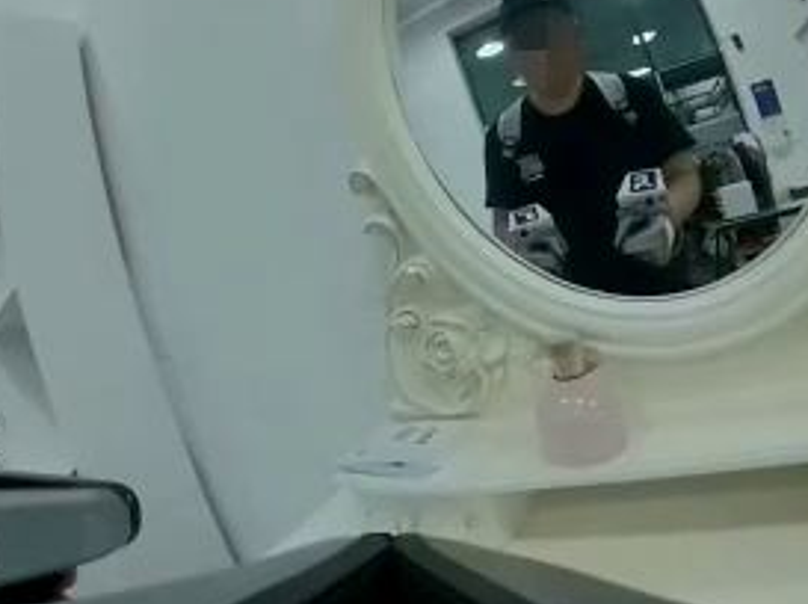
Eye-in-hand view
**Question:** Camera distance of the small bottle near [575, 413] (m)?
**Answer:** Depth: 0.349 metres.

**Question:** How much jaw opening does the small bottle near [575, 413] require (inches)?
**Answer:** Looks like 2.6 inches.

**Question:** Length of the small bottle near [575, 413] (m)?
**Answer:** I'd say 0.101 metres.

